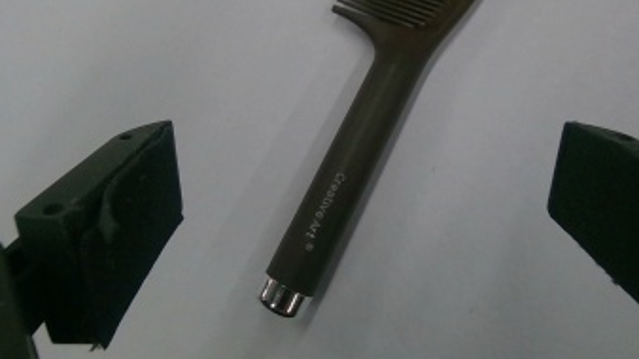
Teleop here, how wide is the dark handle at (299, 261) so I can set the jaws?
1.7 cm

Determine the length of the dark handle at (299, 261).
9.4 cm

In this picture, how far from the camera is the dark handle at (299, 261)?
14.1 cm

